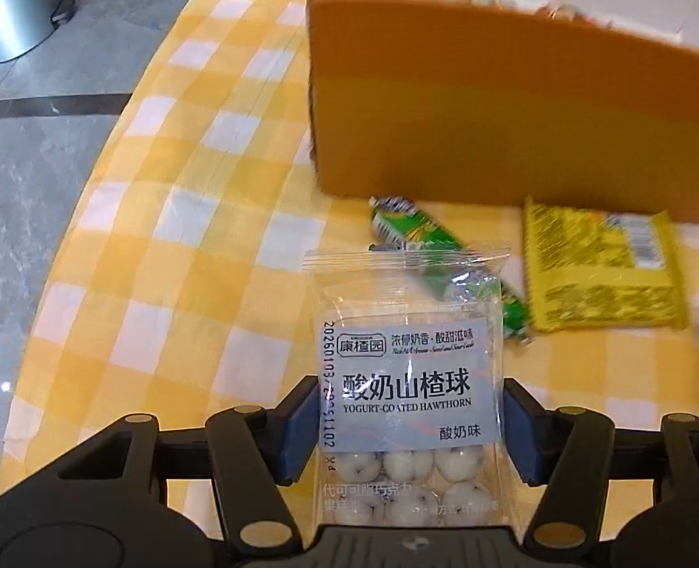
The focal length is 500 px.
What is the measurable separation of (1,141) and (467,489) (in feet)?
3.640

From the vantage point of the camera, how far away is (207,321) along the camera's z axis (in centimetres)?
21.6

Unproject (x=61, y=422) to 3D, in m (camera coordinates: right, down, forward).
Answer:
(-0.135, 0.063, 0.197)

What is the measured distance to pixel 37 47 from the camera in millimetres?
986

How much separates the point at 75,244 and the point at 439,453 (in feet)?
0.701

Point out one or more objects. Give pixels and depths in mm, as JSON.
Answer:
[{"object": "hawthorn-ball packet", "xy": [406, 393], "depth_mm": 138}]

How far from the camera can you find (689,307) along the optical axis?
20.7 centimetres

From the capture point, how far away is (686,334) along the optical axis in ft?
0.687

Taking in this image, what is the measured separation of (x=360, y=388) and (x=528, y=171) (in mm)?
136

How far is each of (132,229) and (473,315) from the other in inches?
7.01

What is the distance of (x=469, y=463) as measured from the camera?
13.2 cm

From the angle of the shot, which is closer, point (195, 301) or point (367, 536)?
point (367, 536)

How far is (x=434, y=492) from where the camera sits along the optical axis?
0.431 ft

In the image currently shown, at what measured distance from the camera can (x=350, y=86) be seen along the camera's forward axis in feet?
0.594

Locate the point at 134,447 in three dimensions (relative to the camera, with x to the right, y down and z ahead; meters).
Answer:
(-0.041, 0.031, 0.085)

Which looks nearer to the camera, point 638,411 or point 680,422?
point 680,422

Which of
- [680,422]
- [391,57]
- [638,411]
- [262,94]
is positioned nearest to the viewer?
[680,422]

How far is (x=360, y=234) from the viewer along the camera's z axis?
0.236 metres
